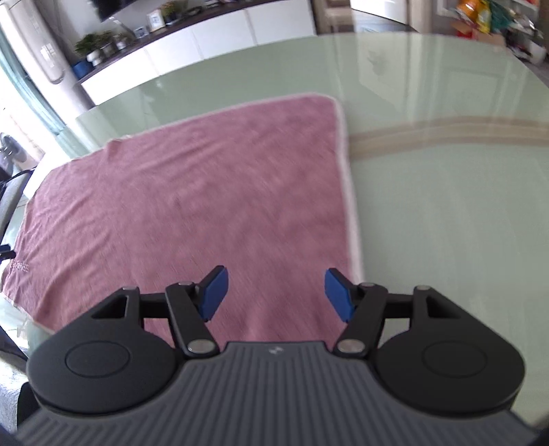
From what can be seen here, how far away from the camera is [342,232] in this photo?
0.185 m

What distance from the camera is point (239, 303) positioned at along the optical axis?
6.75 inches

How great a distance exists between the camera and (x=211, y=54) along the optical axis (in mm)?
1344

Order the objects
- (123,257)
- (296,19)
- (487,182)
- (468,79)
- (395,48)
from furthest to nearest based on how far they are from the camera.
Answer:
(296,19) → (395,48) → (468,79) → (123,257) → (487,182)

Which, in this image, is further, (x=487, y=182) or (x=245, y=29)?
(x=245, y=29)

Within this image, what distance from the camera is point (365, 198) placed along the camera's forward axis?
0.198 meters

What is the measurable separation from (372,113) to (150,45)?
1.735 meters

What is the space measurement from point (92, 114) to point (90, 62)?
1876 mm

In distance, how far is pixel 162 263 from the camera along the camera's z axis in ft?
0.668

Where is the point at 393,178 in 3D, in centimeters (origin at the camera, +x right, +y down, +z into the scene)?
(10.0, -3.3, 20.2)

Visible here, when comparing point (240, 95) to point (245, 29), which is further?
point (245, 29)

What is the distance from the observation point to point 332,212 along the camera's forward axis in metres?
0.195

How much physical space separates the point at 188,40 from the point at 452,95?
159.2 centimetres

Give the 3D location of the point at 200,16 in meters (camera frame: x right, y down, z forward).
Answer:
(-0.462, -1.213, 1.157)

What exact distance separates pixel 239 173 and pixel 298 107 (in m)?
0.112

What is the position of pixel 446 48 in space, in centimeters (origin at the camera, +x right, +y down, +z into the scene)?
(32.5, -32.0, 32.8)

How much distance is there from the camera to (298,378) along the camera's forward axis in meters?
0.048

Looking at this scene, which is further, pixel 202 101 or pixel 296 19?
pixel 296 19

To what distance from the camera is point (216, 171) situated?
0.248 metres

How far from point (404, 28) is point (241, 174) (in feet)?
7.219

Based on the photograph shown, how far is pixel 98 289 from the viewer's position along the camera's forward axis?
20.5 centimetres

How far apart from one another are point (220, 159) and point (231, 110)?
0.092m

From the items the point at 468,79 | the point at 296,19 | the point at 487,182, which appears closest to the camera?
the point at 487,182
